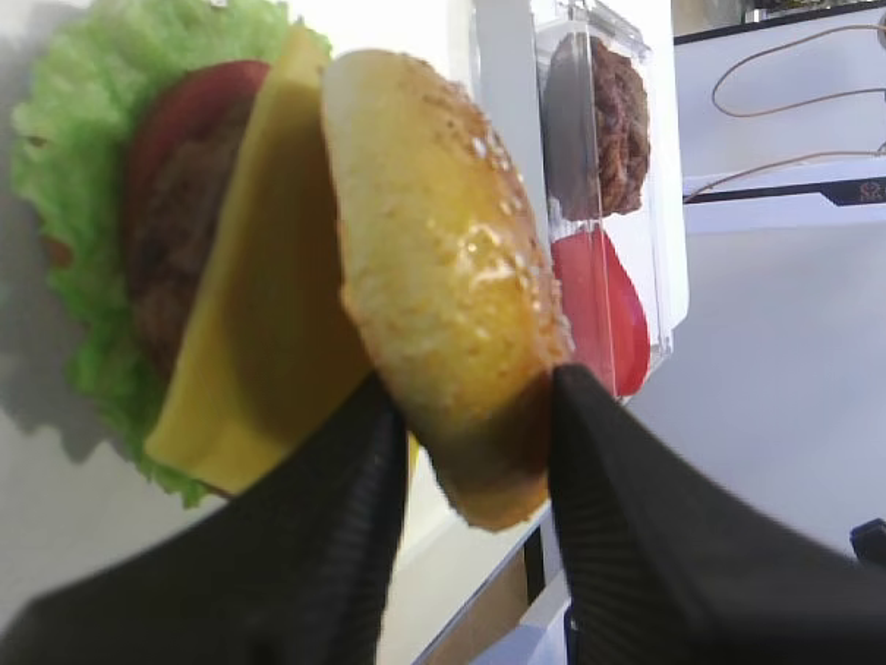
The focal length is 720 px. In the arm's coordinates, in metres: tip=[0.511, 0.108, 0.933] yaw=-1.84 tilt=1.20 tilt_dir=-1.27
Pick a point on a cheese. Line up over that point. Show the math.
Cheese: pixel (255, 343)
Spot straight below the gripper: (476, 444)
Error right in the image ≈ -0.018 m
Error up in the image ≈ 0.017 m
Image right, in the arm's axes = (cos(yaw), sin(yaw)) = (cos(-1.84), sin(-1.84)) = (-0.266, -0.964)
Image up, in the arm's axes = (-sin(yaw), cos(yaw)) = (0.964, -0.266)
Move = error right * image right + error up * image up = -0.018 * (-0.266, -0.964) + 0.017 * (0.964, -0.266) = (0.021, 0.013) m
Target = tip + move = (0.511, 0.108) + (0.021, 0.013) = (0.532, 0.121) m
Length of the move = sqrt(0.021^2 + 0.013^2) = 0.025 m
Already lined up (within 0.02 m)? 0.025 >= 0.02, so no
